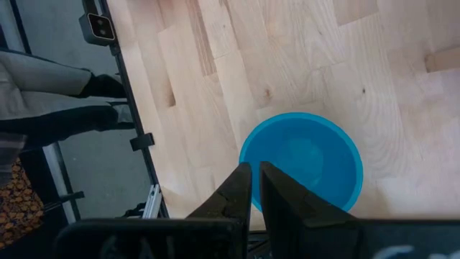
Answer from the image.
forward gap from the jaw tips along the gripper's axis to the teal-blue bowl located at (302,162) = 0.214 metres
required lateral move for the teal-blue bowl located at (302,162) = right
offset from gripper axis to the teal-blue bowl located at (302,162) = right: 0.097 metres, down: 0.111 metres
